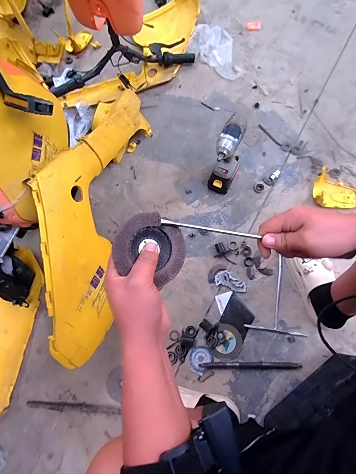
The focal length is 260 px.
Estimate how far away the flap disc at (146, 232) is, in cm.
33.0
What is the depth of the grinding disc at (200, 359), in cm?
77.6
